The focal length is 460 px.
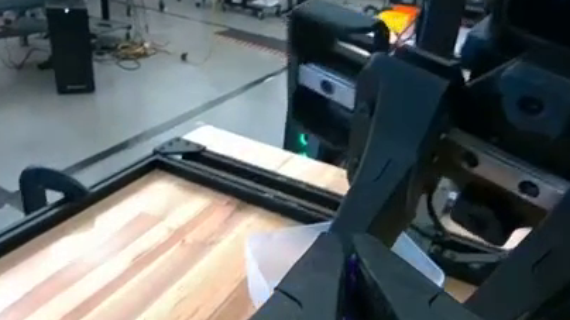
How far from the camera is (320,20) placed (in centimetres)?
16.0

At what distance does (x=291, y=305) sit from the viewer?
0.069 m

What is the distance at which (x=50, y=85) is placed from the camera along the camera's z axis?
346.3 cm

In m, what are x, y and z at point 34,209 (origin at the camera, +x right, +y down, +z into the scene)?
(-0.344, 0.068, 0.640)

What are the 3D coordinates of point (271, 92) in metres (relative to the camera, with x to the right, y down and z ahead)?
(-0.105, -0.558, 3.821)

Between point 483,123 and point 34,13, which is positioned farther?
point 34,13

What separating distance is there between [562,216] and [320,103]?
0.332 ft

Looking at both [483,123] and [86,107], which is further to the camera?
[86,107]

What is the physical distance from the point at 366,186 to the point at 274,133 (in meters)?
2.977

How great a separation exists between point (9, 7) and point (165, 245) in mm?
3547

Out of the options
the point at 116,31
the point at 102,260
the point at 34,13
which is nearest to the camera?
the point at 102,260

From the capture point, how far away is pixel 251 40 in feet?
16.899

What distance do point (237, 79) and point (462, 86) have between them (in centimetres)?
396.2

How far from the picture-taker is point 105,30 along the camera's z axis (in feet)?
14.775

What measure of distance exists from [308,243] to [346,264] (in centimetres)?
44.7

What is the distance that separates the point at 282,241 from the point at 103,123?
276.1cm

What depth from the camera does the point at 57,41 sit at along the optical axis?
3171 millimetres

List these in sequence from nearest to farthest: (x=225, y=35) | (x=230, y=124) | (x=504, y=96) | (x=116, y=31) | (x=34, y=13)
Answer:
(x=504, y=96) → (x=230, y=124) → (x=34, y=13) → (x=116, y=31) → (x=225, y=35)

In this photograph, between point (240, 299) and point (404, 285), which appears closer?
point (404, 285)

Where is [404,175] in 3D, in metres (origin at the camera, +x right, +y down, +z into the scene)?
(0.033, 0.004, 0.124)

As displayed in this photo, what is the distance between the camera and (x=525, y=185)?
13.7 centimetres

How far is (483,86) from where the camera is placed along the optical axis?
0.140 meters

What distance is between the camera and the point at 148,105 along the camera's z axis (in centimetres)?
333.8
